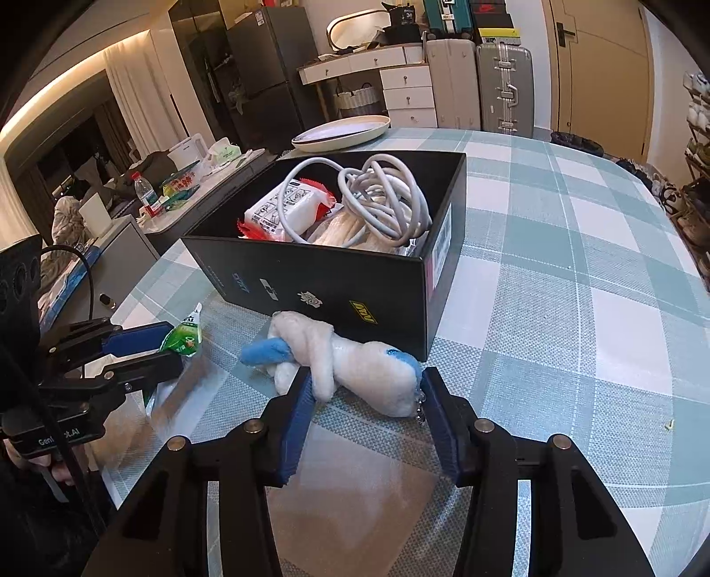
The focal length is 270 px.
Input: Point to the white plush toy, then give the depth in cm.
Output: 355,368, 11.2 centimetres
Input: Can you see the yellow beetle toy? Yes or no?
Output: No
